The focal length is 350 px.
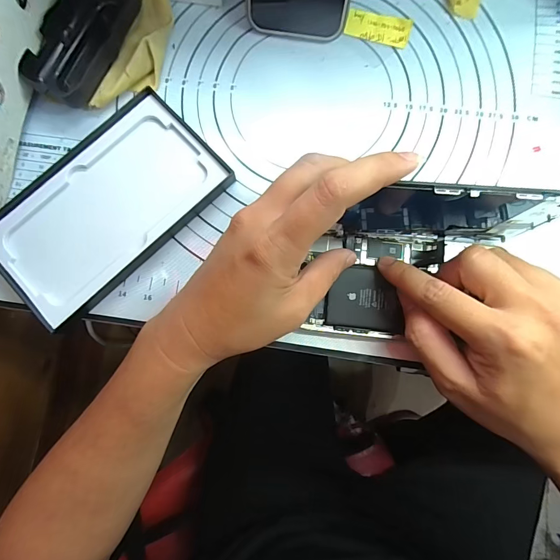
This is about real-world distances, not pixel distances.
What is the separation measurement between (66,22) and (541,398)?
0.407m

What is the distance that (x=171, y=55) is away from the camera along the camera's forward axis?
0.925ft

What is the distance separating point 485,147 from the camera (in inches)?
10.70

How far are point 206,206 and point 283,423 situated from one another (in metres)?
0.340

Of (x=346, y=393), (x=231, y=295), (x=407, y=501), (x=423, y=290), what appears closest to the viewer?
(x=231, y=295)

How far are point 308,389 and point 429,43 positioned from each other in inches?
16.09

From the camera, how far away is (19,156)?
0.263 meters

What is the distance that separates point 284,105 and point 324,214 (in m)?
0.159

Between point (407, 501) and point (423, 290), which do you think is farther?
point (407, 501)

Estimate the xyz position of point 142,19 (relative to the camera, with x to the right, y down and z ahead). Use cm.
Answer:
(-11.2, -20.9, 28.4)

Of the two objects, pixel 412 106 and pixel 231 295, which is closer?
pixel 231 295

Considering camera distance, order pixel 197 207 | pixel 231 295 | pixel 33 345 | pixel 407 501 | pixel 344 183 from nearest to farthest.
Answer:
1. pixel 344 183
2. pixel 231 295
3. pixel 197 207
4. pixel 33 345
5. pixel 407 501

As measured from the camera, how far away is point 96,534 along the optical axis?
0.236m

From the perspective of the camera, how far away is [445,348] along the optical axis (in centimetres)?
20.8

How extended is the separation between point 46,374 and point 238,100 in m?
0.417

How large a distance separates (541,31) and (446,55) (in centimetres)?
7.3

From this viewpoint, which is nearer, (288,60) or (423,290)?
(423,290)

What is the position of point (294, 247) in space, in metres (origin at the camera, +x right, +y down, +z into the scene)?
(0.006, -0.016, 0.172)

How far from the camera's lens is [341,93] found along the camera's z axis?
283mm

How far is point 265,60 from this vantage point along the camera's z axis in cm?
28.2

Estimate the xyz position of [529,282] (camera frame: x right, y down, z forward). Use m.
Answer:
(0.135, 0.002, 0.196)

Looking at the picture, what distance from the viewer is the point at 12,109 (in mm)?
251

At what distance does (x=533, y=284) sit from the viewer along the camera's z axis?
19.6cm
